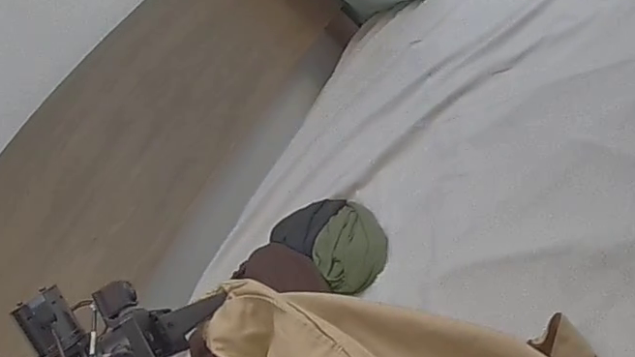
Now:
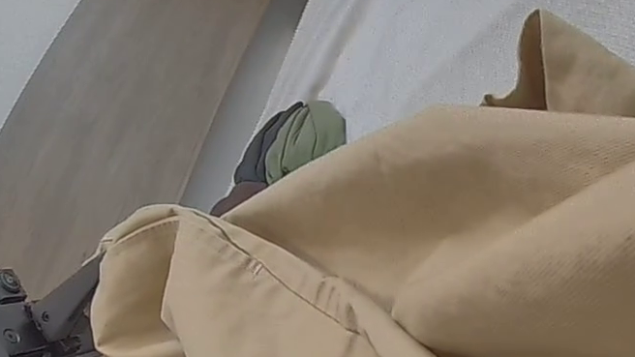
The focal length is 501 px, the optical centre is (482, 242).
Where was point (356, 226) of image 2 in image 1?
out of view
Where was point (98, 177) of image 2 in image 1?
[122, 173]
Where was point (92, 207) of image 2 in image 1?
[111, 199]
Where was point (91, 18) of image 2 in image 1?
[148, 23]
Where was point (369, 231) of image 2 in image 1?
out of view
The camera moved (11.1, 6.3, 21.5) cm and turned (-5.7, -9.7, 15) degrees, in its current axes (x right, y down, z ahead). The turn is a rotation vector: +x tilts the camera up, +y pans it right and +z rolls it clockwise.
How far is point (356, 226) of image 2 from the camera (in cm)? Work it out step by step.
In image 1: out of view, so can't triangulate
Depth by eye ≈ 18.7 cm
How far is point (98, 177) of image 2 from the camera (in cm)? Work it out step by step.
In image 1: (122, 173)
Lens distortion: too large to triangulate
Depth by eye ≈ 80.4 cm
